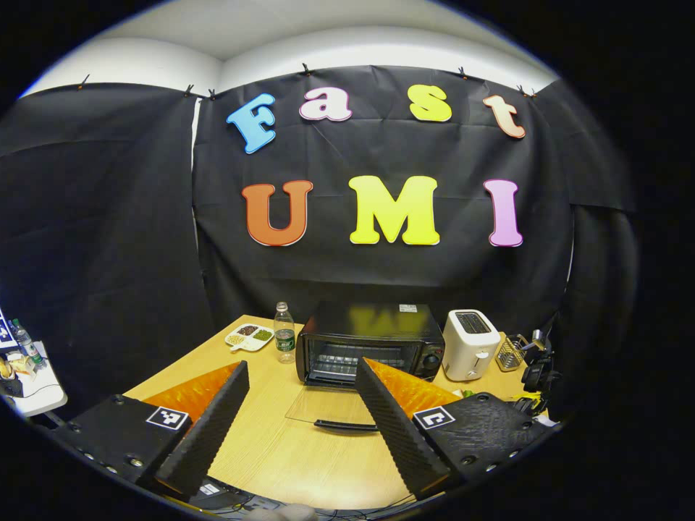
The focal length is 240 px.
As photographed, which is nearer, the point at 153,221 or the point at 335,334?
the point at 335,334

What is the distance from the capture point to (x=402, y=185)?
85.1 centimetres

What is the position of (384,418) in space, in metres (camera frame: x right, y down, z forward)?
(0.023, 0.087, 0.088)

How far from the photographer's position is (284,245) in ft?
3.007

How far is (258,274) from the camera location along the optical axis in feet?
3.082

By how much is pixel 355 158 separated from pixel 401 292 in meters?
0.624

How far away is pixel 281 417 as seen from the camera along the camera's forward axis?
0.397 metres

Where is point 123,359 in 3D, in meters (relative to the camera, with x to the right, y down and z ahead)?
(-0.845, 0.450, 0.488)

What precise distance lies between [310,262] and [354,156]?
0.520 metres

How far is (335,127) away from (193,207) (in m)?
0.771

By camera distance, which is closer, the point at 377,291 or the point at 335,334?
the point at 335,334

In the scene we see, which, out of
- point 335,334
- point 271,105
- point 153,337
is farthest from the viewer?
point 271,105

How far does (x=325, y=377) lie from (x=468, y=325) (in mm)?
412

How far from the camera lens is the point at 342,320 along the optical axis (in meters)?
0.543

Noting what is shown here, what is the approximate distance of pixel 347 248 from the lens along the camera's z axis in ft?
2.938

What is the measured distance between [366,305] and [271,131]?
0.905 metres

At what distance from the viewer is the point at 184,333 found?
814 millimetres

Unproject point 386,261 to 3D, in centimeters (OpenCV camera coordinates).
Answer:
(15.0, 0.4, 87.9)

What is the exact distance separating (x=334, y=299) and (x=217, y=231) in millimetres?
622

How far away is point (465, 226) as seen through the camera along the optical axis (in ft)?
2.691

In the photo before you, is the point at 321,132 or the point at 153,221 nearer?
the point at 153,221

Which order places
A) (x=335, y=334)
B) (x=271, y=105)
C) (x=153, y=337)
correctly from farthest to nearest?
(x=271, y=105) > (x=153, y=337) > (x=335, y=334)

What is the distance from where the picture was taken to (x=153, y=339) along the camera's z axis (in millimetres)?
651
